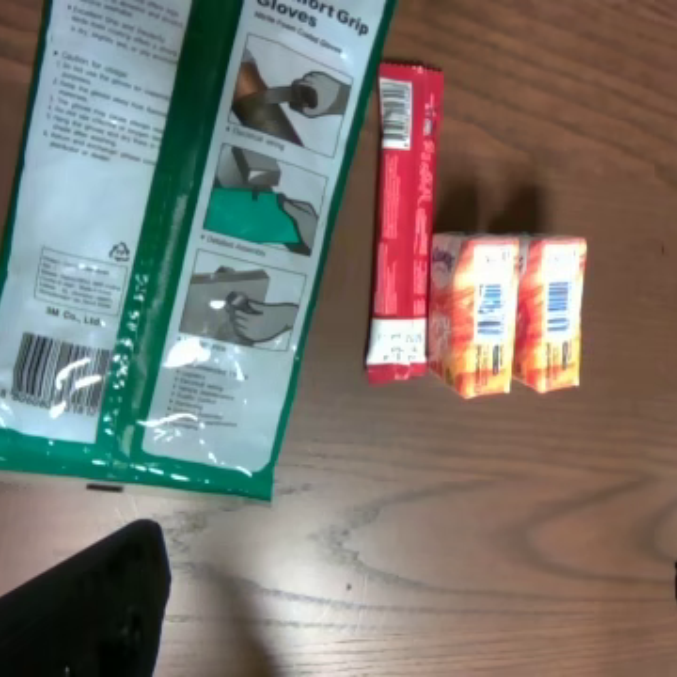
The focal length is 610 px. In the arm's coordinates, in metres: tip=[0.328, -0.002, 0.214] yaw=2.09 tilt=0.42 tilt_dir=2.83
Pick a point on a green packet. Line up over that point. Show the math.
Green packet: at (198, 94)
Spot straight below the gripper: (278, 335)
Gap right in the picture ≈ -0.032 m
Gap up in the picture ≈ 0.106 m
Picture right, in the arm's axes = (cos(yaw), sin(yaw)) = (cos(2.09), sin(2.09)) = (-0.496, 0.868)
Picture up, in the arm's axes = (-sin(yaw), cos(yaw)) = (-0.868, -0.496)
Move = gap right * picture right + gap up * picture up = -0.032 * (-0.496, 0.868) + 0.106 * (-0.868, -0.496) = (-0.076, -0.080) m
Target = tip + move = (0.328, -0.002) + (-0.076, -0.080) = (0.252, -0.082) m
Length of the move = sqrt((-0.076)^2 + (-0.080)^2) = 0.110 m
Lined up before the move (within 0.02 m)? 0.110 >= 0.02, so no
